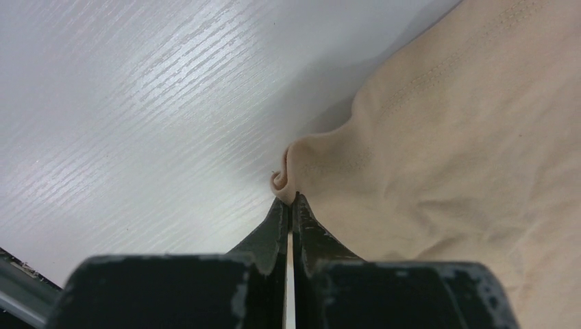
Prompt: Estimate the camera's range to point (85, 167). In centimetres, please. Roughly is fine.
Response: 15 cm

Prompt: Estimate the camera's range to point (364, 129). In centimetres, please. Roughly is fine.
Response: 14 cm

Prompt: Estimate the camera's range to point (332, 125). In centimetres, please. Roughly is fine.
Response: 15 cm

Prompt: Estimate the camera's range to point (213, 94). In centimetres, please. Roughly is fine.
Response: 14 cm

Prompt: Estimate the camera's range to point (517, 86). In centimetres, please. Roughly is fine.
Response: 14 cm

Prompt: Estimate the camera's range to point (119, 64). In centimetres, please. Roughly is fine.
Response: 13 cm

